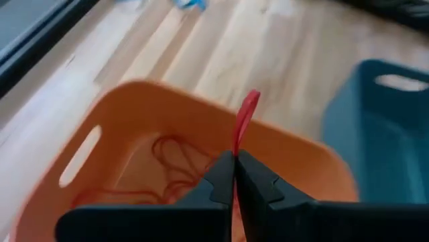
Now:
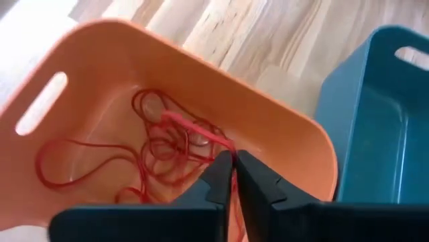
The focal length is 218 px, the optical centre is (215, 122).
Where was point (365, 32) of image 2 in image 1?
[350, 66]
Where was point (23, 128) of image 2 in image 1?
[64, 180]
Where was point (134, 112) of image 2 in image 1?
[154, 158]
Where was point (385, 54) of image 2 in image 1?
[369, 82]
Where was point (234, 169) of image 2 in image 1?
on the gripper
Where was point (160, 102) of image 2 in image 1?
[177, 147]
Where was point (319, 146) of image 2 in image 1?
[331, 168]
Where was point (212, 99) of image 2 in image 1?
[227, 138]
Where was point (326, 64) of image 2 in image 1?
[322, 96]
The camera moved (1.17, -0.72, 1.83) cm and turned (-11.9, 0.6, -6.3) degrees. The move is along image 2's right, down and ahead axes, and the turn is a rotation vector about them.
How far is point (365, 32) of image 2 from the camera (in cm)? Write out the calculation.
Same point in image 1: (350, 66)
Lens distortion: small
Corrected for the turn = (350, 66) rotated by (11.9, -0.6, 6.3) degrees = (365, 32)
Shift in x = 365 - 365 = 0 px, too small to triangulate
Depth: about 28.9 cm
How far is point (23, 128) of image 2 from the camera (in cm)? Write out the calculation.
Same point in image 1: (64, 180)
Lens distortion: small
Corrected for the turn = (64, 180) rotated by (11.9, -0.6, 6.3) degrees = (62, 117)
Shift in x = 62 - 23 = 39 px
Pixels from centre = 62 - 215 = -153 px
Depth = (focal length * move right - pixels from centre * move ahead) / shift = (218 * 1.17 - (-153) * 1.83) / 39 = (255.06 - (-279.99)) / 39 = 535.05 / 39 = 13.7 cm
